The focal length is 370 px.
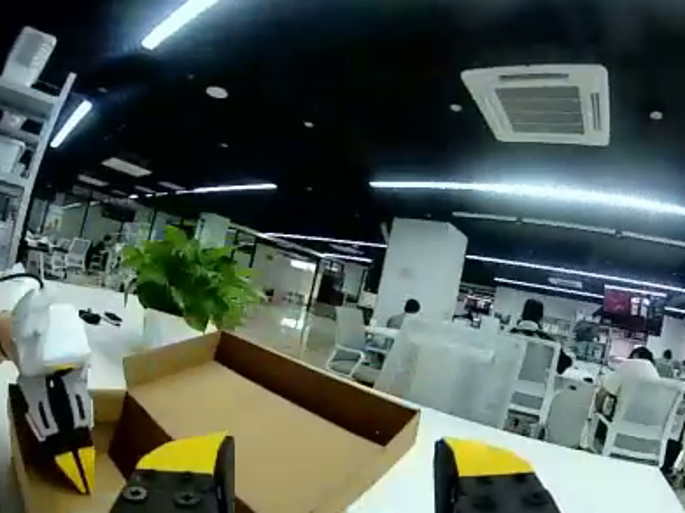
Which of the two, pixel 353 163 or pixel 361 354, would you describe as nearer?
pixel 361 354

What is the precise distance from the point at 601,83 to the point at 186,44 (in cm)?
297.2

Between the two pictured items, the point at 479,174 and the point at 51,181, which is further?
the point at 51,181

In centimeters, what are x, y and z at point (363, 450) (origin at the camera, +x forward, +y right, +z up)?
(29.9, 2.1, -17.4)

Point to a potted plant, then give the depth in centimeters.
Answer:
[190, 286], 77.7 centimeters

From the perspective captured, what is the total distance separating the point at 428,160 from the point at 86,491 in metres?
3.760

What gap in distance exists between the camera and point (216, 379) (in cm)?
41.7

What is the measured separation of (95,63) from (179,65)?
0.967m

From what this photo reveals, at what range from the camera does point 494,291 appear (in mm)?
4840

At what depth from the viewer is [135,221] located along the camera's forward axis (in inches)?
192.68

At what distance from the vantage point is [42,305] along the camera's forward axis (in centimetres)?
23.4

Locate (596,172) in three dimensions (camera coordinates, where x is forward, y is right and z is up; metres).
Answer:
(2.739, 2.331, 0.795)

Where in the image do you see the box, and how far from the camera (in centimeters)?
(317, 450), 29.9 centimeters

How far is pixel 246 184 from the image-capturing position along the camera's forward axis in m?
4.935

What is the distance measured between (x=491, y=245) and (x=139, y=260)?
16.018 feet

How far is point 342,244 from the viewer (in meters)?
4.927

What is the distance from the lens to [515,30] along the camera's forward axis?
66.90 inches

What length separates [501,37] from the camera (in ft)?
5.906

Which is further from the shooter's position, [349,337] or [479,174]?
[479,174]
